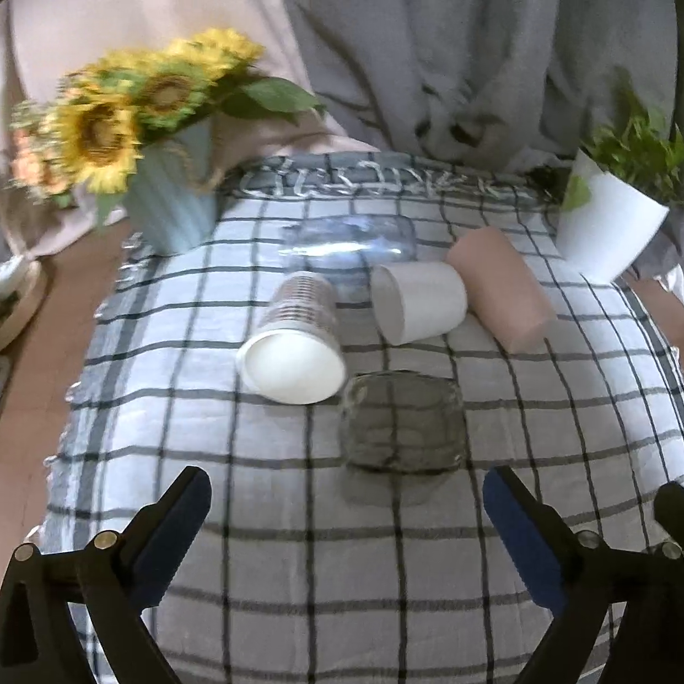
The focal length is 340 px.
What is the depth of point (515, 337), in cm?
25.8
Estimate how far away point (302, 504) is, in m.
0.222
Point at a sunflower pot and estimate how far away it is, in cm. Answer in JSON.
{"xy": [168, 202], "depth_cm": 29.7}
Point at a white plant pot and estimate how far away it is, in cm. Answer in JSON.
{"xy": [599, 237], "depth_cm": 30.6}
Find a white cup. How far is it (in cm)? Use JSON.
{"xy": [419, 301], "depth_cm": 24.8}
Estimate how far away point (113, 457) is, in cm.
23.2
